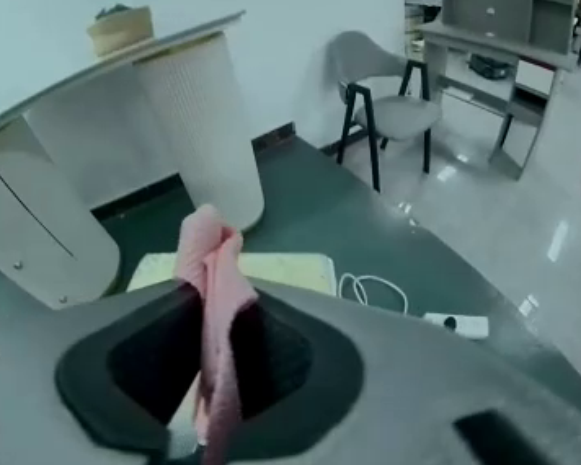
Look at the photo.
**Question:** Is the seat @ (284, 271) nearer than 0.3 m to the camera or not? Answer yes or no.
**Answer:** no

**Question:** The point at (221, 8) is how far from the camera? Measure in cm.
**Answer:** 69.7 cm

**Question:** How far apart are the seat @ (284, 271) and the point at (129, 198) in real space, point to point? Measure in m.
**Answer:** 1.063 m

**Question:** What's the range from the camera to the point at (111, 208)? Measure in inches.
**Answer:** 41.4 in

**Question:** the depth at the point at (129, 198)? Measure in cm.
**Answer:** 107.3 cm

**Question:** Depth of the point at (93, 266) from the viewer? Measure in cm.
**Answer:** 73.3 cm

